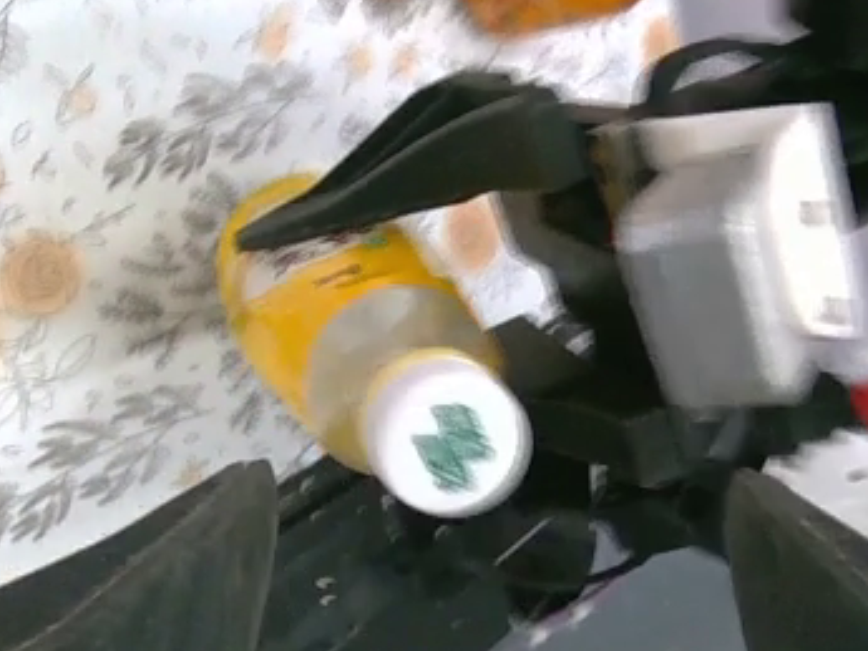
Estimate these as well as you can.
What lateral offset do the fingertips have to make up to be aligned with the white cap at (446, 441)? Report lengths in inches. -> Left: 0.4 in
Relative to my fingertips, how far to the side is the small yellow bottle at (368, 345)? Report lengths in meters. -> Left: 0.029 m
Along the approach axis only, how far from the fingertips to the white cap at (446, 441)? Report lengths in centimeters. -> Approx. 2.9 cm
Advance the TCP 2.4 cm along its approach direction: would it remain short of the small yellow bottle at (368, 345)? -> Yep
